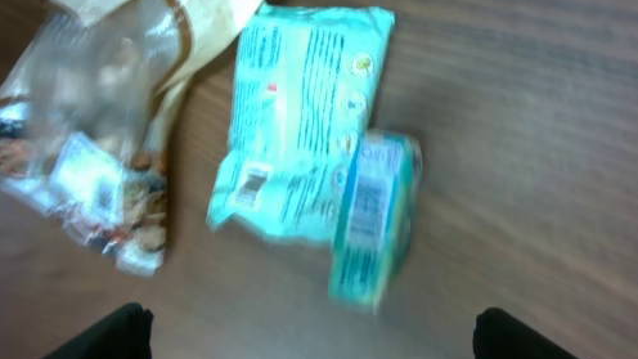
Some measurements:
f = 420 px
Q1. How far ahead along the tool axis is the brown Pantree pouch @ column 154, row 3 from the TCP?
A1. About 6.2 inches along the axis.

Q2. Say the move that gets the fingers lined up with the brown Pantree pouch @ column 154, row 3.
A2. Approximately 3.4 inches to the left and 2.5 inches up.

